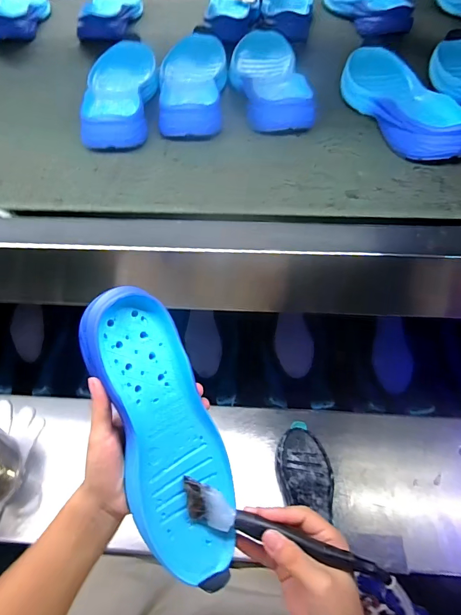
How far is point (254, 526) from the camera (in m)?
0.307
